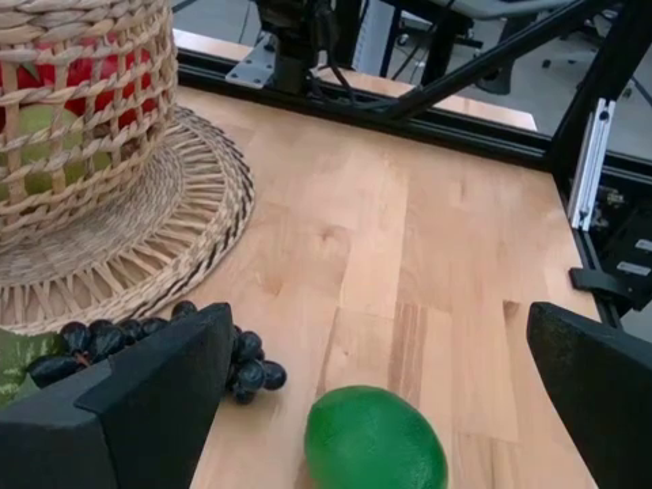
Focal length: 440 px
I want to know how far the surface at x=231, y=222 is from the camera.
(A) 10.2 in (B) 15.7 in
(B) 15.7 in
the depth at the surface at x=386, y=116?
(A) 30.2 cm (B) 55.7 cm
(B) 55.7 cm
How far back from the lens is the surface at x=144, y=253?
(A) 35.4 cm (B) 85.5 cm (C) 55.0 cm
(A) 35.4 cm
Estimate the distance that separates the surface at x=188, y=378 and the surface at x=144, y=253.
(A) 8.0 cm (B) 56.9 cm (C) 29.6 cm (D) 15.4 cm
(C) 29.6 cm
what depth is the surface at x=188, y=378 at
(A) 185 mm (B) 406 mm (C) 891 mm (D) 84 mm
(D) 84 mm
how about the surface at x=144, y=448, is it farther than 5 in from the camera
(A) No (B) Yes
(A) No
